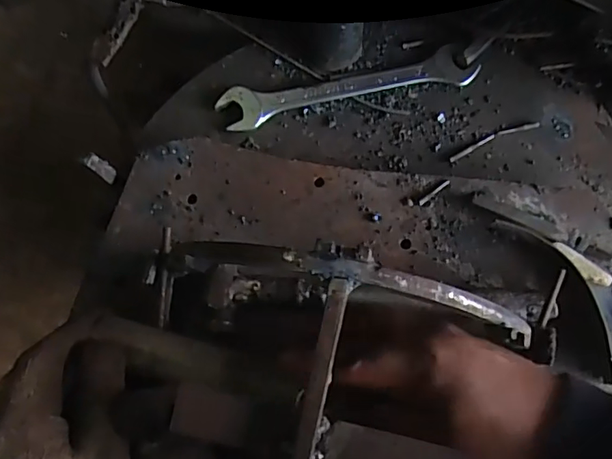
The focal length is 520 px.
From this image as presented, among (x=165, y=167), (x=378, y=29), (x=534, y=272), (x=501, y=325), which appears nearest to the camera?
(x=501, y=325)

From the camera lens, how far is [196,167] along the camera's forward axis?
403 millimetres

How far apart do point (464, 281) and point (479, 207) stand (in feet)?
0.18

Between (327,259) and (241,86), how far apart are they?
232mm

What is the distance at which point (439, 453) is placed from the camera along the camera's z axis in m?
0.25

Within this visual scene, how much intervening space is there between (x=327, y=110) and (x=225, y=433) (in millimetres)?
267

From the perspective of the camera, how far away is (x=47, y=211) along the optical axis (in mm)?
1333

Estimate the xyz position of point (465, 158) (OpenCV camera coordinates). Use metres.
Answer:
(0.128, -0.057, 0.414)

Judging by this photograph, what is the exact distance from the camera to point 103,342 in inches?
12.26

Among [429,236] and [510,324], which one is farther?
[429,236]

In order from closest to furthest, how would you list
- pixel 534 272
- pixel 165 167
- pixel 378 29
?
pixel 534 272, pixel 165 167, pixel 378 29

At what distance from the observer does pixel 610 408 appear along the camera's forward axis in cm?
24.3

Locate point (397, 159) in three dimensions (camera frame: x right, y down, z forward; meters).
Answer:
(0.073, -0.056, 0.418)

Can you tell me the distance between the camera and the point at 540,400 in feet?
0.82

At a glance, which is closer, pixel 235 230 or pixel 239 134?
pixel 235 230

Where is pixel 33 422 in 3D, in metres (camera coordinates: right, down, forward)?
(-0.141, 0.100, 0.281)

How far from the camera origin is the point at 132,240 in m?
0.39

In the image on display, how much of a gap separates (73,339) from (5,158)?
1.15 meters

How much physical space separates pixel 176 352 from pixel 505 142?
11.61 inches

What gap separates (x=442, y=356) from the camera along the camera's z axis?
10.25 inches

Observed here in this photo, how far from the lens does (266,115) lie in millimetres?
429

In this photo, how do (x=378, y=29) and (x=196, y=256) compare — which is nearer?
(x=196, y=256)

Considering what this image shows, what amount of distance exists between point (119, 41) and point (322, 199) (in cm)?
21.3
